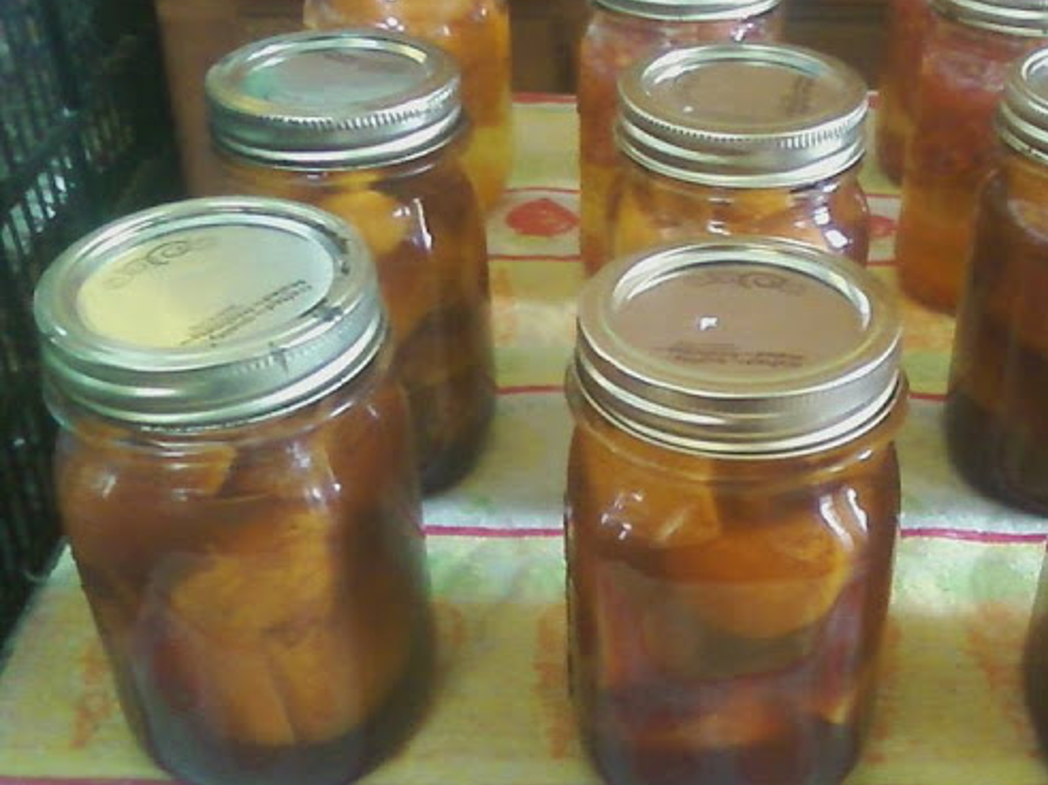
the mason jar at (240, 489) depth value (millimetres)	501
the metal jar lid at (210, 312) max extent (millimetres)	82
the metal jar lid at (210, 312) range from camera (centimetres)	51
